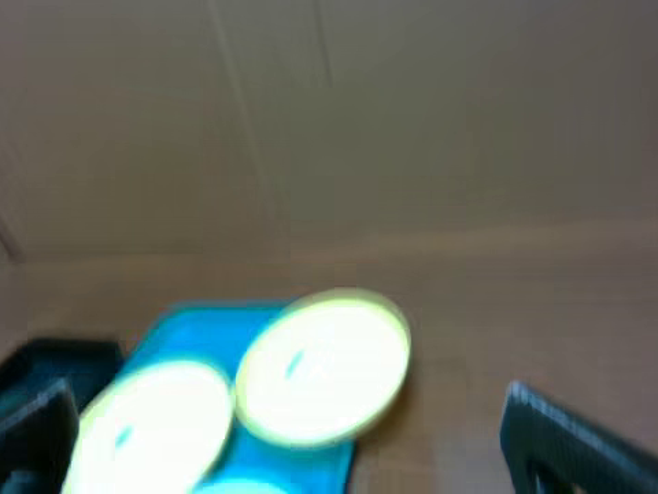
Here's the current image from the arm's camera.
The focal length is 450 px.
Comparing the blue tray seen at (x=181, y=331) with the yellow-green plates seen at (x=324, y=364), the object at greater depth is the blue tray.
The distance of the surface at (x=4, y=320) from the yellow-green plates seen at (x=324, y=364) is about 61.5 cm.
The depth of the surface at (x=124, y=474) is 41.3 cm.
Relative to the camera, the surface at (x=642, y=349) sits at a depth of 42.9 cm.
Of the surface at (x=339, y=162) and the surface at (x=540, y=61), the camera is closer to the surface at (x=540, y=61).
